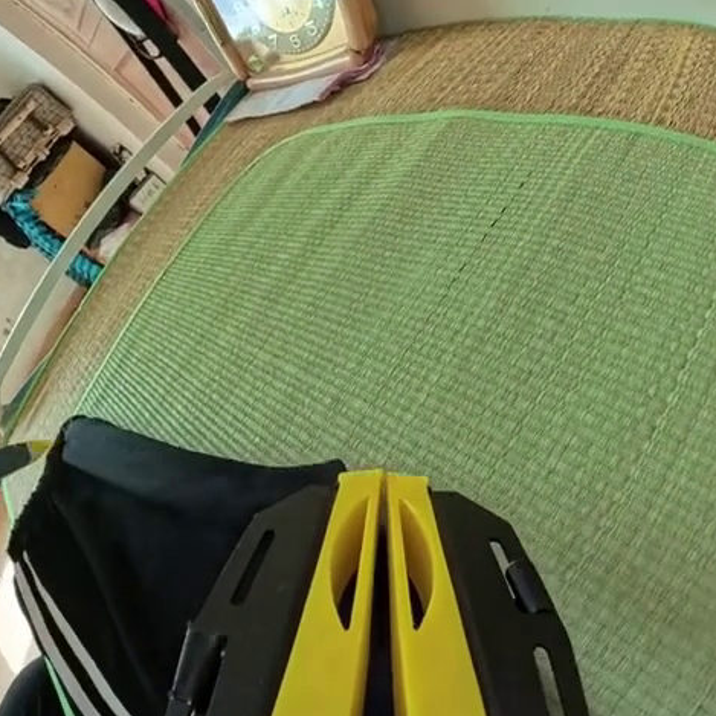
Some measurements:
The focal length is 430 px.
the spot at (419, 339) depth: 32.1 cm.
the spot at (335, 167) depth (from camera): 53.5 cm.
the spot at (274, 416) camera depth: 36.0 cm.
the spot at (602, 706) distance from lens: 14.0 cm.
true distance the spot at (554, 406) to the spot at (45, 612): 52.7 cm.
